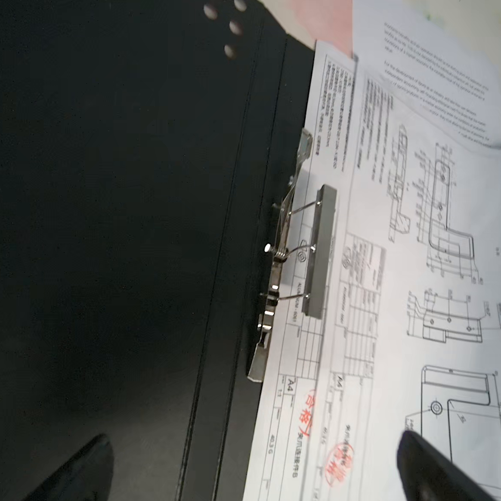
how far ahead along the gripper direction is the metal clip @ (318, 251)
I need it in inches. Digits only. 3.2
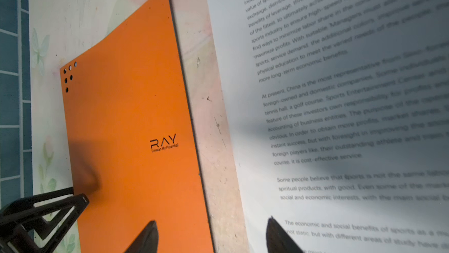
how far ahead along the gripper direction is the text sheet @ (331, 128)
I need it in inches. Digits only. 1.7
